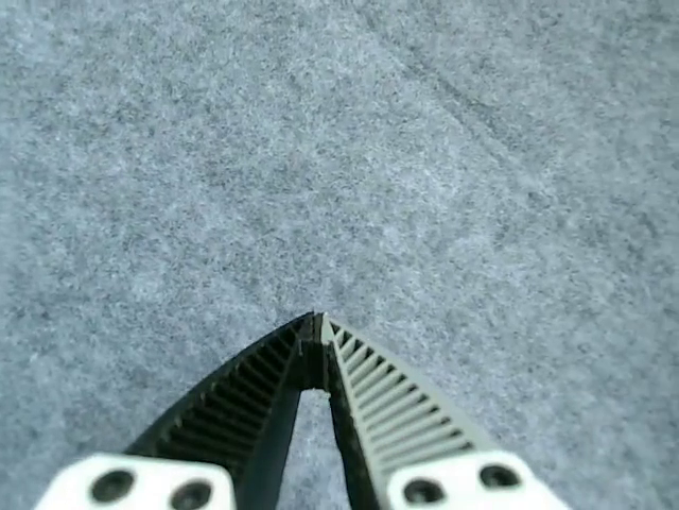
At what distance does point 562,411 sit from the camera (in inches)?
5.65

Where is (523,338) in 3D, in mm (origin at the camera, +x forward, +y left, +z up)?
(145, -58, -27)

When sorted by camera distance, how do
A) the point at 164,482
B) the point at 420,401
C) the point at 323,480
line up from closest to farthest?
the point at 164,482
the point at 420,401
the point at 323,480

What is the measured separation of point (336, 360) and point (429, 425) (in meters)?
0.025

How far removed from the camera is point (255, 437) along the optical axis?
0.281 ft

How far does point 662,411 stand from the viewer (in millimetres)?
148

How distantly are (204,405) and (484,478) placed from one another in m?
0.051

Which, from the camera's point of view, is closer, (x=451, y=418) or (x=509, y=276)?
(x=451, y=418)

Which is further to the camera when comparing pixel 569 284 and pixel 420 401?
pixel 569 284

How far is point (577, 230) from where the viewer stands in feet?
0.506

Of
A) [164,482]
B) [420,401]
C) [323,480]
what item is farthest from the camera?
[323,480]

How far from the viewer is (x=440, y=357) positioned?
0.463ft

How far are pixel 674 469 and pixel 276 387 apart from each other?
0.431 feet

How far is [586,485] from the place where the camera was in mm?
141

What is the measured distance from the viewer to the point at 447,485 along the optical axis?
71mm

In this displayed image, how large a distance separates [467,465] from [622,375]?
0.330 feet

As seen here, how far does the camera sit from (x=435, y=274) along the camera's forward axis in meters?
0.147

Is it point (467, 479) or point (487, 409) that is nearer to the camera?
point (467, 479)

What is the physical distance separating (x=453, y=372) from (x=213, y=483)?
88mm

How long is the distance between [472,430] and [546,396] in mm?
71

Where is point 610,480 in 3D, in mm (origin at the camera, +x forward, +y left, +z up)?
(143, -83, -68)

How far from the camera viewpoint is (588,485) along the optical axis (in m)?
0.142

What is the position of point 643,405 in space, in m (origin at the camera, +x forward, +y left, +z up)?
(0.147, -0.095, -0.047)
